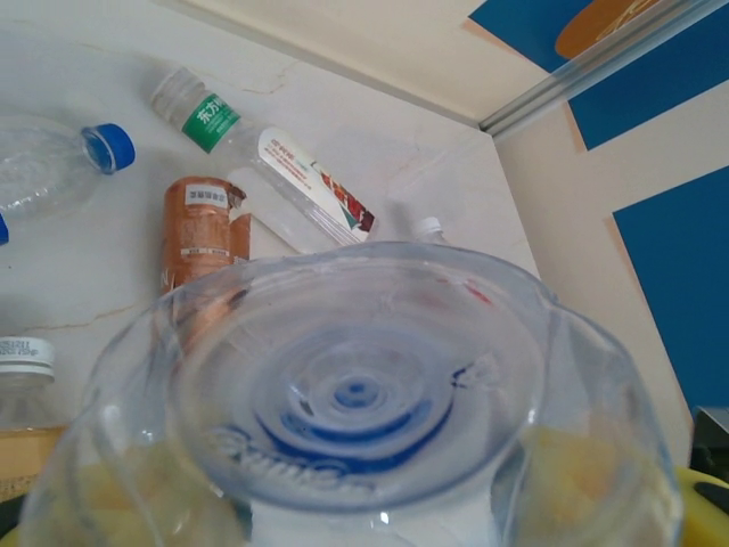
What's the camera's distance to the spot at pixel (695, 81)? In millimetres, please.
About 634 millimetres
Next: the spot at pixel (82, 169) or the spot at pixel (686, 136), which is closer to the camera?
The spot at pixel (82, 169)
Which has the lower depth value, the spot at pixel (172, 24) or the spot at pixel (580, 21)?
The spot at pixel (172, 24)
